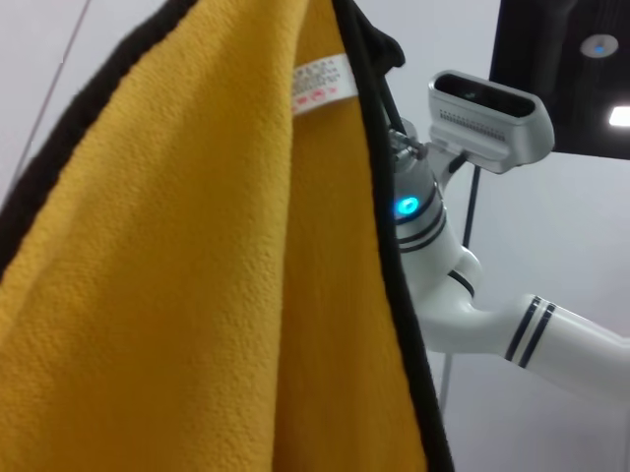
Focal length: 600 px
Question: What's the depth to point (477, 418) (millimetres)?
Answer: 1255 millimetres

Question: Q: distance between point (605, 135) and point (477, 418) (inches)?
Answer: 155.3 inches

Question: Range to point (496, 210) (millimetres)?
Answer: 1436 millimetres

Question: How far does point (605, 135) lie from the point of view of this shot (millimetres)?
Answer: 4532 millimetres

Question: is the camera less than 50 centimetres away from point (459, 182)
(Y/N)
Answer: N

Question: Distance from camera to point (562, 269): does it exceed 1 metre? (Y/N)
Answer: Y

